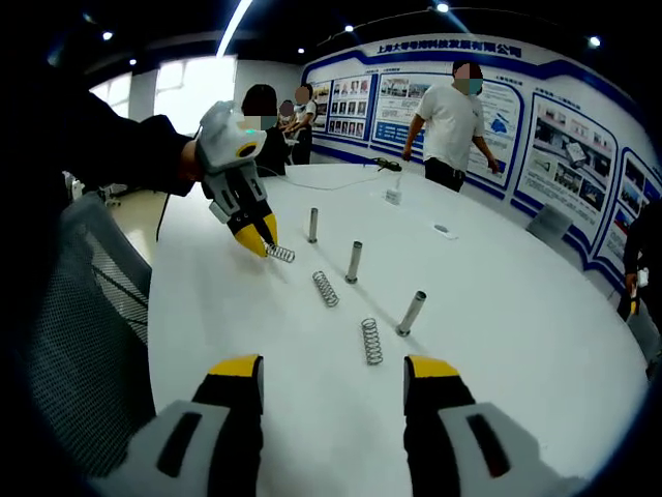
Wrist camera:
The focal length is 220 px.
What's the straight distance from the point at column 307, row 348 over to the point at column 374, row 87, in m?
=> 3.280
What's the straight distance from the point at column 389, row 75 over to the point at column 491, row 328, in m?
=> 3.104
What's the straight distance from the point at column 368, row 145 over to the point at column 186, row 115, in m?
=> 3.597
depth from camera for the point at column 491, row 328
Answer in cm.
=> 23.2
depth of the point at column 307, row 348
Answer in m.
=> 0.197
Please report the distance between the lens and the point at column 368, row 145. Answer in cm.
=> 281.3
